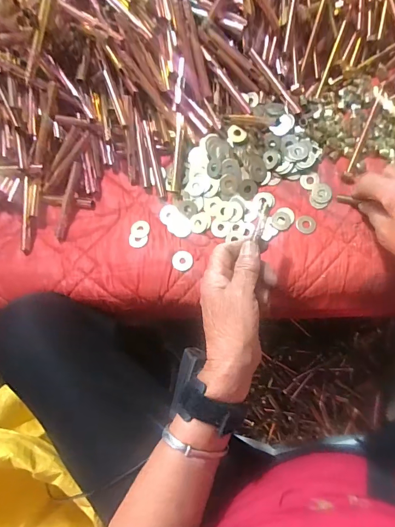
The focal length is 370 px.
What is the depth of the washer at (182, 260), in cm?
41.7
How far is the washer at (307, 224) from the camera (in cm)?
41.2
